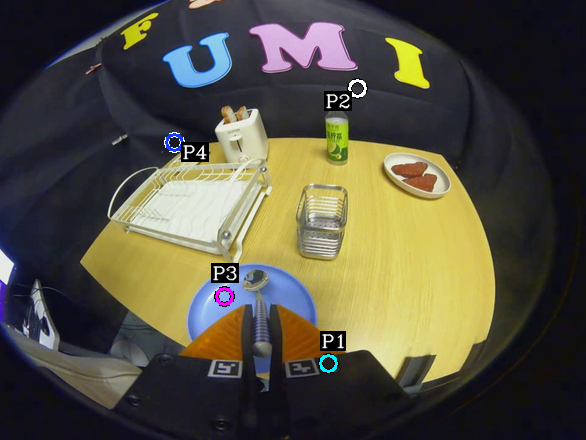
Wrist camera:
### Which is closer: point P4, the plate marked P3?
the plate marked P3

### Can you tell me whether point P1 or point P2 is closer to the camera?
point P1

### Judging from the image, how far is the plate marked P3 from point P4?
98.0 centimetres

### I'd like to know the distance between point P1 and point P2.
81.7 centimetres

